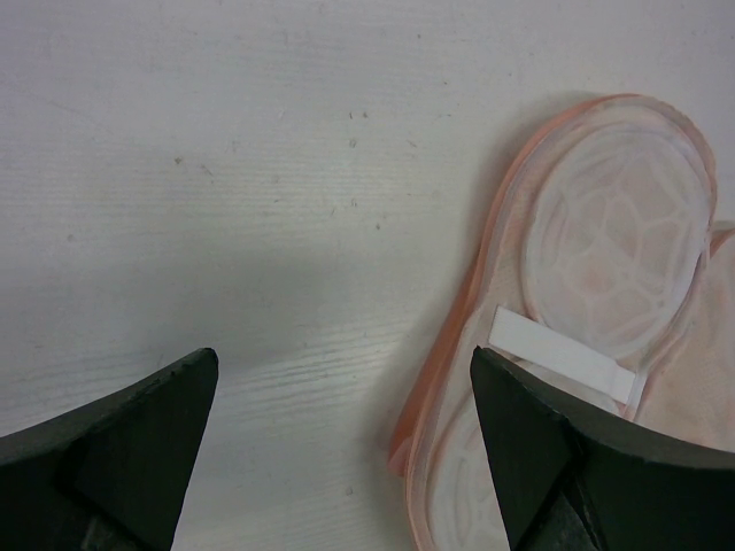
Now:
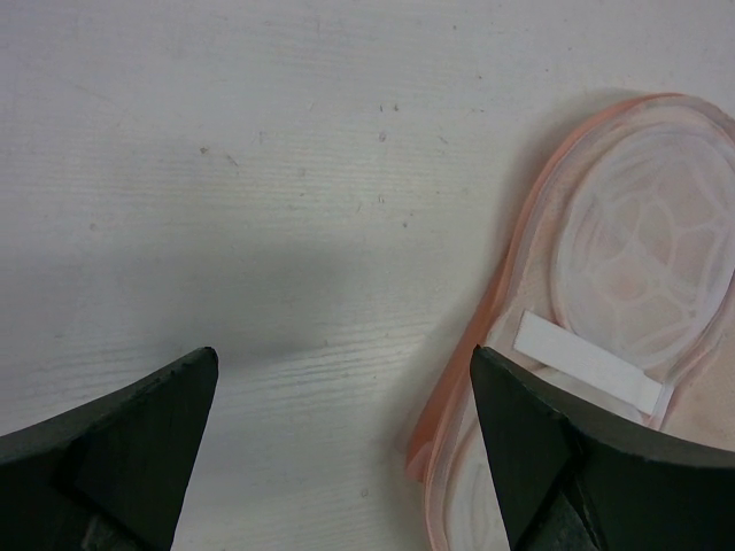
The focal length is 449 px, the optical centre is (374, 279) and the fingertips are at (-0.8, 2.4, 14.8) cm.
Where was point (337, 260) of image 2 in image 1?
[313, 263]
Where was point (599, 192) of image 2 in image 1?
[565, 189]
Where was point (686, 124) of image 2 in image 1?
[643, 123]
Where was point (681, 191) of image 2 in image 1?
[643, 186]
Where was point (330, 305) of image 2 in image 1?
[308, 308]
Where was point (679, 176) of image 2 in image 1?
[640, 172]
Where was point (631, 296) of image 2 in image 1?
[601, 289]
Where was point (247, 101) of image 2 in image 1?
[219, 112]
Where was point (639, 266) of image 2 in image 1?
[607, 260]
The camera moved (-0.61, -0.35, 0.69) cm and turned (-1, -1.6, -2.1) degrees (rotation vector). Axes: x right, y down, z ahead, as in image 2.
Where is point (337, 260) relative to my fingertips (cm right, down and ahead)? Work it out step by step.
Match in image 1: (313, 263)
Lens distortion: small
Corrected for the turn = (313, 263) rotated by (1, 1.6, 2.1) degrees = (326, 253)
Shift in x = 326 − 337 = -11 px
Pixels from centre = 326 − 374 = -48 px
Depth = (focal length × move right − pixels from centre × move ahead) ÷ shift = (449 × (-0.61) − (-48) × 0.69) ÷ (-11) = (-273.89 − (-33.12)) ÷ (-11) = -240.77 ÷ (-11) = 21.9 cm
Right of the camera = (x − centre x) × depth ÷ focal length = (337 − 374) × 21.9 ÷ 449 = -1.8 cm
Down from the camera = (y − centre y) × depth ÷ focal length = (260 − 279) × 21.9 ÷ 449 = -0.9 cm
Offset = (right, down, depth) − fingertips = (-1.8, -0.9, 21.9) − (-0.8, 2.4, 14.8) = (-1.0, -3.3, 7.1) cm
If I closed now, would that point be between the fingertips? no
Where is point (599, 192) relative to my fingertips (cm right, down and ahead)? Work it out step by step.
Match in image 1: (565, 189)
Lens distortion: small, but the point shifts too little to triangulate reliably
Depth ≈ 25.2 cm
Right of the camera ≈ 12.8 cm
Down from the camera ≈ -4.9 cm
Offset = (right, down, depth) − fingertips = (12.8, -4.9, 25.2) − (-0.8, 2.4, 14.8) = (13.6, -7.3, 10.4) cm
If I closed now, would that point be between the fingertips? no
